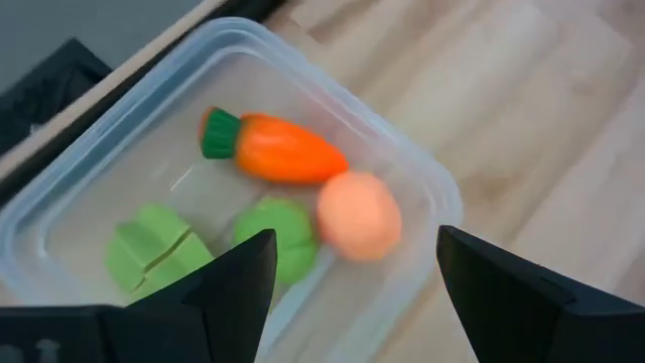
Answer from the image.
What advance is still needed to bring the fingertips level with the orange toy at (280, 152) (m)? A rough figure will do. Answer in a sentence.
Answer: Measured along the approach axis, the fingertips are short of the orange toy at (280, 152) by 0.09 m.
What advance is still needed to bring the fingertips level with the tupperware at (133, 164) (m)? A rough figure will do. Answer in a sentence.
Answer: Measured along the approach axis, the fingertips are short of the tupperware at (133, 164) by 0.12 m.
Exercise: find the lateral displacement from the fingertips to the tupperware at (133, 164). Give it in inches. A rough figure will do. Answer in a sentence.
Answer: Relative to the jaws, the side-to-side position of the tupperware at (133, 164) is 6 in left.
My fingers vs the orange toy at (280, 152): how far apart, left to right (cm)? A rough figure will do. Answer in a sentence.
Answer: With respect to the gripper tips, the lateral displacement of the orange toy at (280, 152) is 4 cm left.
